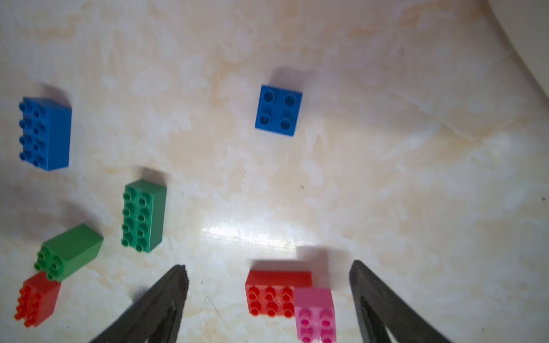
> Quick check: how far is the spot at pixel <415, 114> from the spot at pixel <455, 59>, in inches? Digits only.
1.6
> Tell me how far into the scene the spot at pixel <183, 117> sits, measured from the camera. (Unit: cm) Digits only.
18.3
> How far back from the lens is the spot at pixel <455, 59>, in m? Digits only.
0.138
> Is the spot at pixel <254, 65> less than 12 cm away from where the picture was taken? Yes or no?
No.
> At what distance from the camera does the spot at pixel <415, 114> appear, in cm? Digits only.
15.0
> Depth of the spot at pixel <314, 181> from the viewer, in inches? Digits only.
6.9
